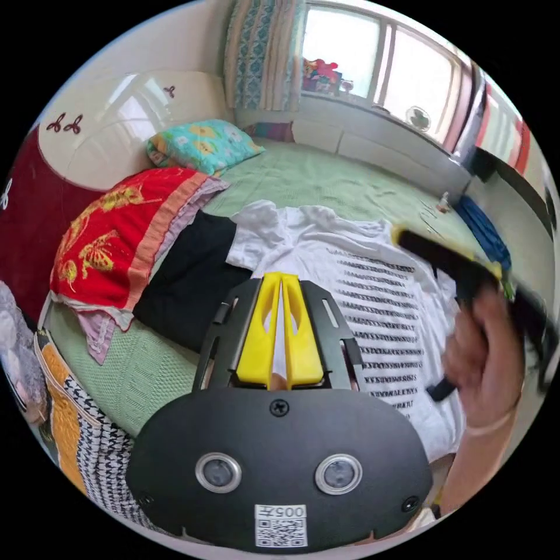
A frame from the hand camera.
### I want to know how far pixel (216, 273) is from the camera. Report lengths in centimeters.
Its depth is about 30.8 centimeters.

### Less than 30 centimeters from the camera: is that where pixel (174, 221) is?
Nope.

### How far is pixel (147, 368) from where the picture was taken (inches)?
It's about 8.2 inches away.

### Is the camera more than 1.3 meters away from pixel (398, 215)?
Nope.

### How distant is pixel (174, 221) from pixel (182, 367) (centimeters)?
The distance is about 36.7 centimeters.

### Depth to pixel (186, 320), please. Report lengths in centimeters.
About 25.1 centimeters.

